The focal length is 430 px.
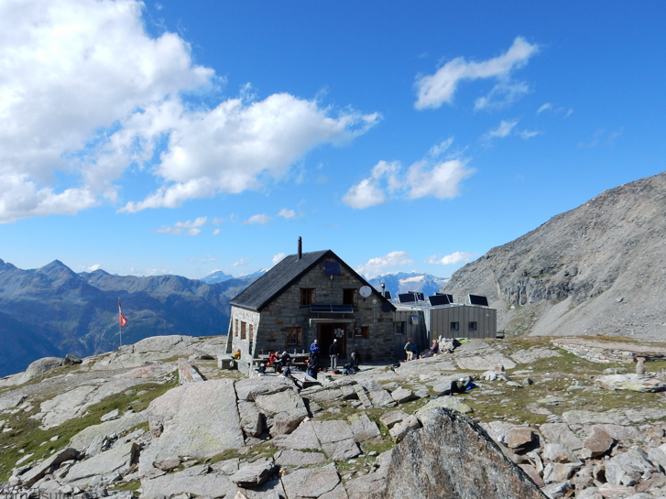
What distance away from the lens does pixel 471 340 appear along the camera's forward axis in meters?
26.2

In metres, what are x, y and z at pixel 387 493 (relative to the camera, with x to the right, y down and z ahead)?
(0.64, 2.93, 5.01)

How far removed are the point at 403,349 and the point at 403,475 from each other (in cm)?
2680

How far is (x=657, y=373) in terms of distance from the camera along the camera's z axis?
600 inches

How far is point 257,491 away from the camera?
9.46 m

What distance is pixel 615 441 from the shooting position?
8.75 m

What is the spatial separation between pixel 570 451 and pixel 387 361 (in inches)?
833

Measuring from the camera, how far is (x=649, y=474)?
23.7 feet

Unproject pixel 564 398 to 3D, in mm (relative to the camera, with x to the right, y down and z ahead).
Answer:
(6937, 4540, 12990)

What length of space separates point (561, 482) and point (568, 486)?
273mm

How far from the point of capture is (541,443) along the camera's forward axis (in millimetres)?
9442

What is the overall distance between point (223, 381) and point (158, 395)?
6.70 metres

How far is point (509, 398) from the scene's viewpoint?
1365 cm

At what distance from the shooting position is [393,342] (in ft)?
100

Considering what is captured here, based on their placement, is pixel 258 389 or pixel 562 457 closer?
pixel 562 457

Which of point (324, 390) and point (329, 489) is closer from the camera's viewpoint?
point (329, 489)

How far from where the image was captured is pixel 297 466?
10517 millimetres

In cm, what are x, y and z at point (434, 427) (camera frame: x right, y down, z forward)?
(114, 203, 481)

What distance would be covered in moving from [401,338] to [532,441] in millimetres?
21954

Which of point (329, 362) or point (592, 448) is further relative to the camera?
point (329, 362)

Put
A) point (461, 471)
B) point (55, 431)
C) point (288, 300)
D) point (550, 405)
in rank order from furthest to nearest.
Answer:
point (288, 300) → point (55, 431) → point (550, 405) → point (461, 471)

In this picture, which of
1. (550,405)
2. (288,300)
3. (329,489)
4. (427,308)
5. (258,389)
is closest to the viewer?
(329,489)

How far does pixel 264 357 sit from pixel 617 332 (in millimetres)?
70918
